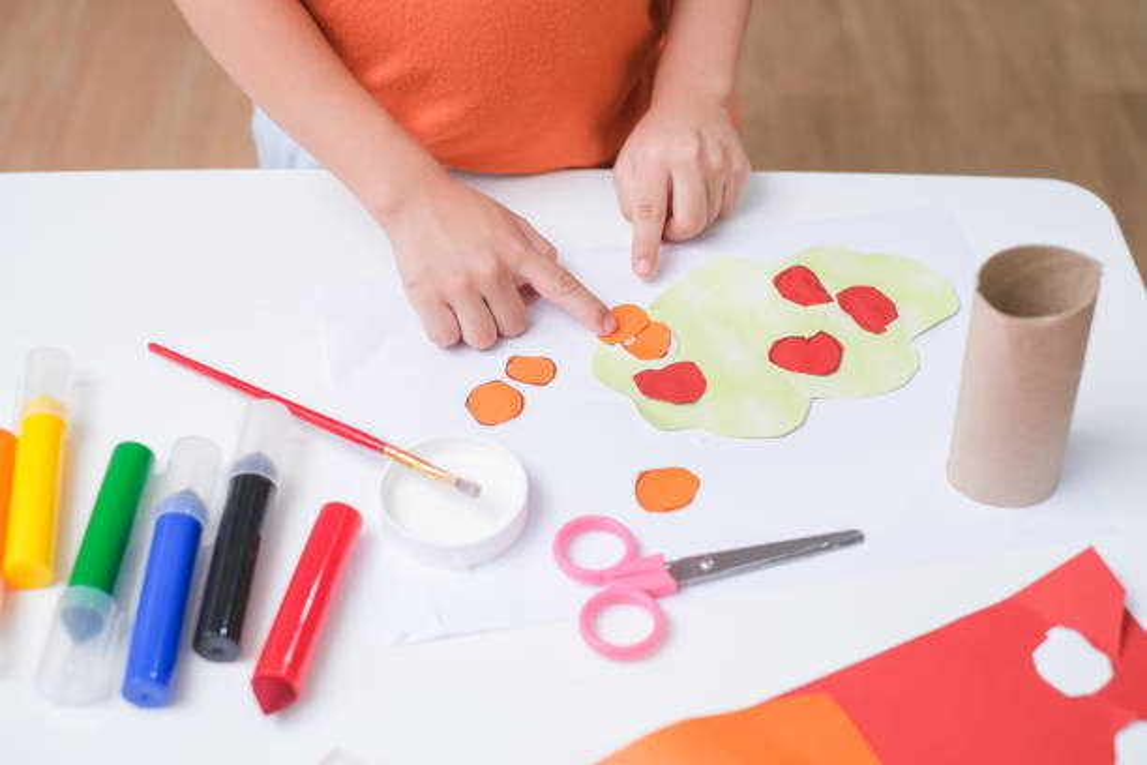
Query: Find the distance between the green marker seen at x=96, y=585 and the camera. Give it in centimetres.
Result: It's 67.3 cm away.
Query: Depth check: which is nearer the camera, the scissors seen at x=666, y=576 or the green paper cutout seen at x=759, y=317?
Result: The scissors, I think.
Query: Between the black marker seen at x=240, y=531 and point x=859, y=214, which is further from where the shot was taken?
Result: Farther: point x=859, y=214
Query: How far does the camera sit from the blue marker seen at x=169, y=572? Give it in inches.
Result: Looks like 26.5 in.
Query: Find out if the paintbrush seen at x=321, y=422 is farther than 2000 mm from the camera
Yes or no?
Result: No.
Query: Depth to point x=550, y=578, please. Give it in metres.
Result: Approximately 0.684 m.
